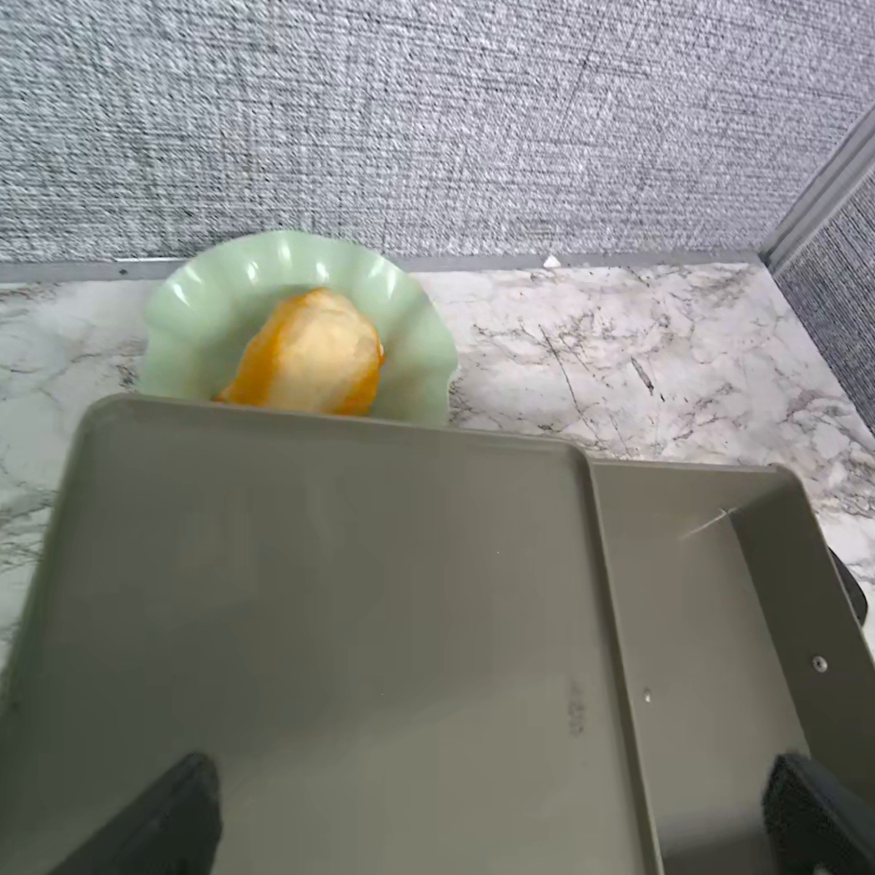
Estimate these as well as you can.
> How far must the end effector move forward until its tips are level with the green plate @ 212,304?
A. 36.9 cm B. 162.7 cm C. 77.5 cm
A
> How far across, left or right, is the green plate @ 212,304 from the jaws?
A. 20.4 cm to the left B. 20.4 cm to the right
A
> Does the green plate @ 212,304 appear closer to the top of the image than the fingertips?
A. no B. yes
B
